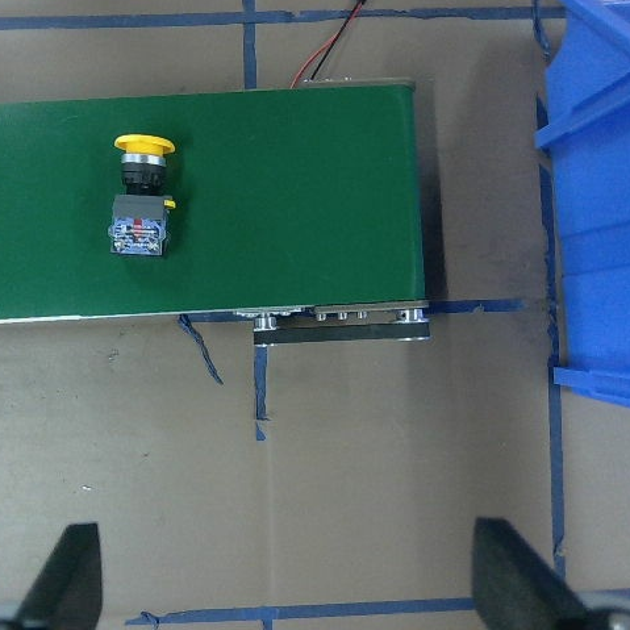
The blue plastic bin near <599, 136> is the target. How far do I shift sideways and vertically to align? right: 24 centimetres and up: 15 centimetres
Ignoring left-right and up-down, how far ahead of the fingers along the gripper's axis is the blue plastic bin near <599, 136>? 28 centimetres
